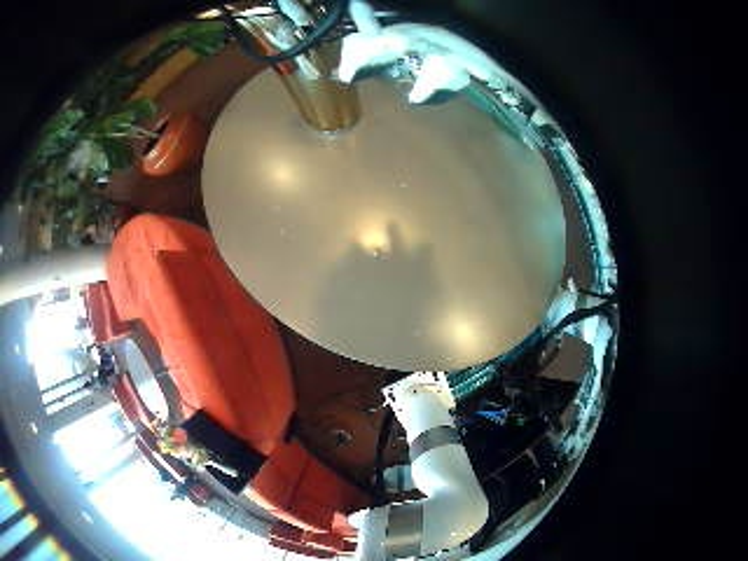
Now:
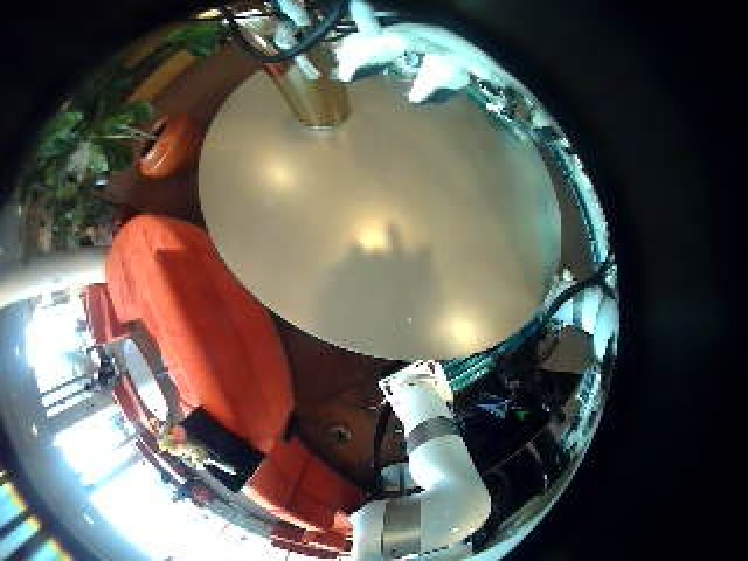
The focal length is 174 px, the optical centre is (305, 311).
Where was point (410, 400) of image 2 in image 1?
[413, 407]
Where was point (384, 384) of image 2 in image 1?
[388, 391]
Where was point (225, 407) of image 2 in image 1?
[226, 409]
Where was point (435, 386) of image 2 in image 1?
[438, 394]
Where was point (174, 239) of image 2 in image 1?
[175, 239]
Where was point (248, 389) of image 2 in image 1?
[249, 390]
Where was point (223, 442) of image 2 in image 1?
[224, 444]
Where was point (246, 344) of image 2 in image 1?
[247, 346]
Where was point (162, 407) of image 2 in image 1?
[162, 407]
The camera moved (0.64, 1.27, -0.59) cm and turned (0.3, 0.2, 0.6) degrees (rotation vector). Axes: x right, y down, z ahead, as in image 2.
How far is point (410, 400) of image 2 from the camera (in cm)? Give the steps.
Same point in image 1: (413, 407)
Lens distortion: too large to triangulate
Estimated depth ~ 27.9 cm
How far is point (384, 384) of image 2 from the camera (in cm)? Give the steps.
Same point in image 1: (388, 391)
Lens distortion: too large to triangulate
Estimated depth ~ 33.1 cm
